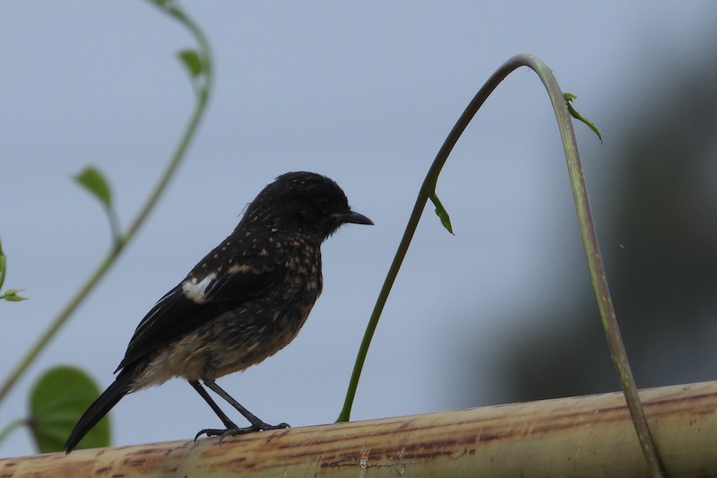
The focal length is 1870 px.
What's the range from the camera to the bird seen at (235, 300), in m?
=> roughly 0.632 meters
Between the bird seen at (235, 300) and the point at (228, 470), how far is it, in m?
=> roughly 0.216 meters
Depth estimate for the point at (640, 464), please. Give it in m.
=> roughly 0.374 meters
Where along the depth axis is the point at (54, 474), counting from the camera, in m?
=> roughly 0.443 meters
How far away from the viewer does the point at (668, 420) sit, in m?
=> roughly 0.371 meters
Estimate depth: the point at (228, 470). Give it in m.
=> roughly 0.420 meters
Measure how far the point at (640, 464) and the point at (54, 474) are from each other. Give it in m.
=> roughly 0.142 meters
